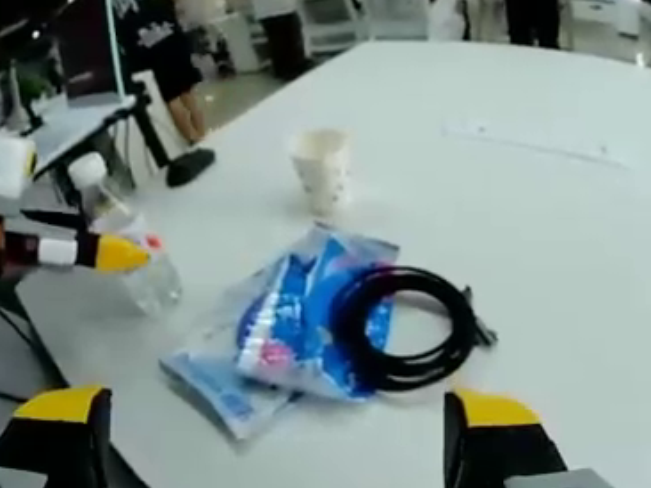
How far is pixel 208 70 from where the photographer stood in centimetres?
389.9

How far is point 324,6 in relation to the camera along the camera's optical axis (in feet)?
7.700

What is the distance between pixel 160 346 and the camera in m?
0.330

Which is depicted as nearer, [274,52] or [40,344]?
[40,344]

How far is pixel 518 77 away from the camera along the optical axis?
0.672 m

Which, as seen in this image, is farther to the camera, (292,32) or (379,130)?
(292,32)

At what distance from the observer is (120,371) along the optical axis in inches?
12.28

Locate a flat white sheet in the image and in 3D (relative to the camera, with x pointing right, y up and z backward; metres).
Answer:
(532, 139), at (0.310, 0.143, -0.482)

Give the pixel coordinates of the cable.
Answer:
[411,325]

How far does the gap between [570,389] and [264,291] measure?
27.4 cm

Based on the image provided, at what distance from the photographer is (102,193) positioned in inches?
11.21

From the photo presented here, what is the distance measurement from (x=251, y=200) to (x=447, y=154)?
10.90 inches

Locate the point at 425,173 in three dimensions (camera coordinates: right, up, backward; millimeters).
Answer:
(131, 88, -469)

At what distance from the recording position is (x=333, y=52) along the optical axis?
8.493 feet

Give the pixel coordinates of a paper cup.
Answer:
(322, 170)

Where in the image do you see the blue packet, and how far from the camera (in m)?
(292, 330), 0.295 m

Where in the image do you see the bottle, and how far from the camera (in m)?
[157,284], 0.335 m

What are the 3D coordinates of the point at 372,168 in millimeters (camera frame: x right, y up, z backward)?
(65, 101, -501)

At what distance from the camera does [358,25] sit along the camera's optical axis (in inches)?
92.07

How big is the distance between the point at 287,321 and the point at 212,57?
432.4 cm

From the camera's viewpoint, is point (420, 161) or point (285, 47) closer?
point (420, 161)

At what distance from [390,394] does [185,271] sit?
0.267 m
